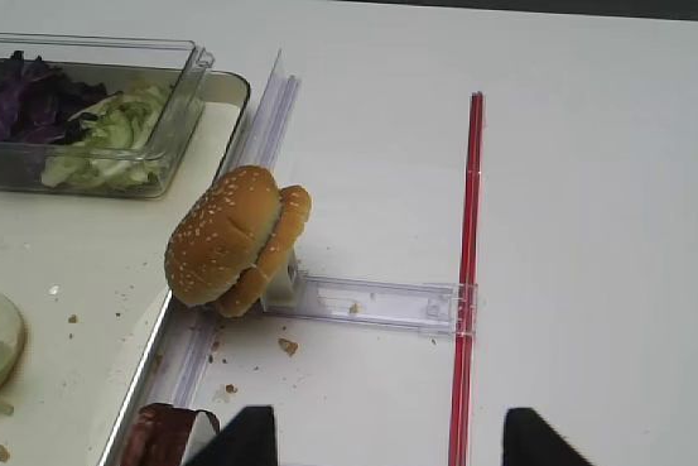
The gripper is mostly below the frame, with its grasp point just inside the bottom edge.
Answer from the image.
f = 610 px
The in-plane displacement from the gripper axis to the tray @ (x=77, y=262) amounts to 21.4 cm to the left and 6.9 cm down.
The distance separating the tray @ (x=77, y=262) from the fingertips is 37.9 cm.
